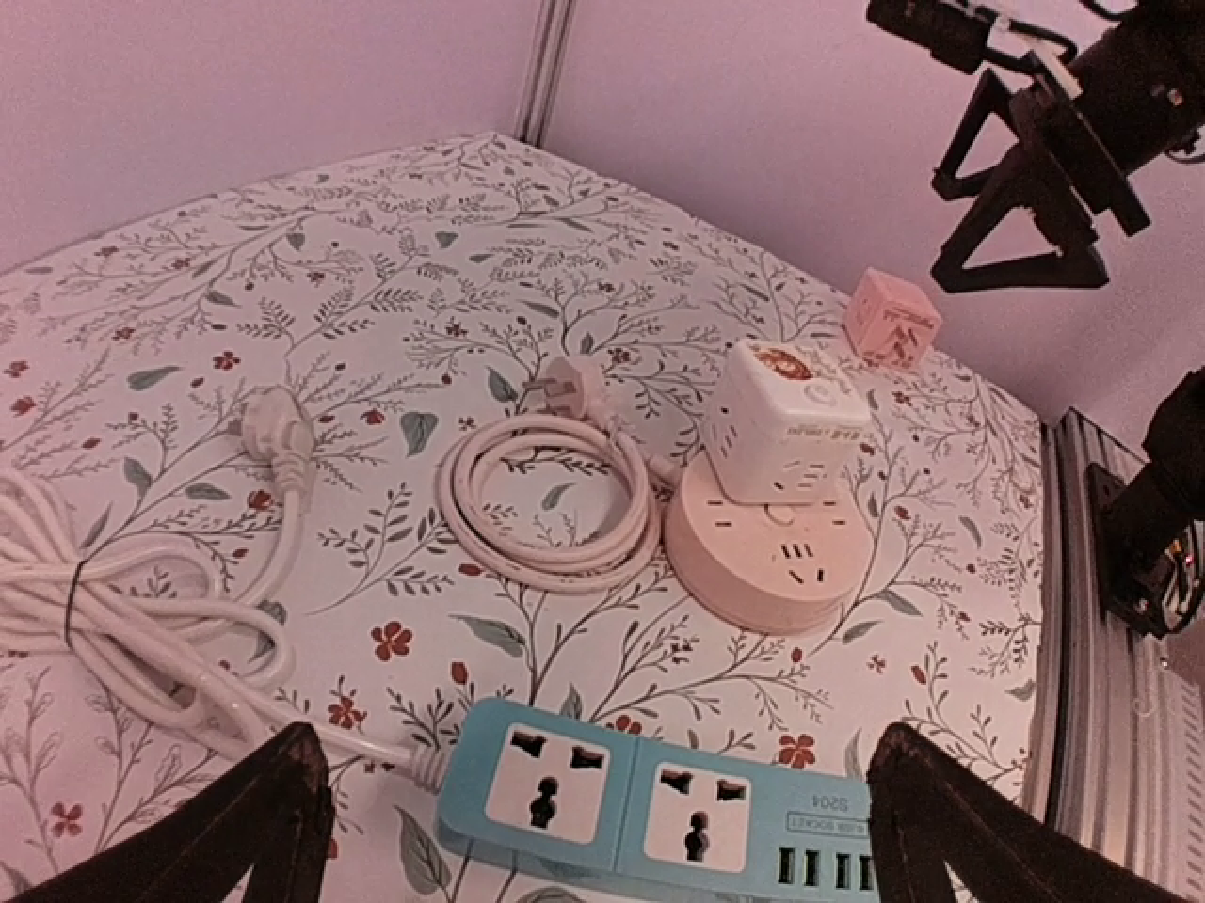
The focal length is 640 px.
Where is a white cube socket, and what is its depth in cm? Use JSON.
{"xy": [787, 418], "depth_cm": 25.8}
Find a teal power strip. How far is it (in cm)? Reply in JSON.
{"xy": [558, 798], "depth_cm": 17.4}
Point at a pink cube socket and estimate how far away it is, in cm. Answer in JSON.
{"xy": [893, 320], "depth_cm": 47.5}
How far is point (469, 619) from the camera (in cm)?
24.8
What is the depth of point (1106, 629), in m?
0.33
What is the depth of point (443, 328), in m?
0.39
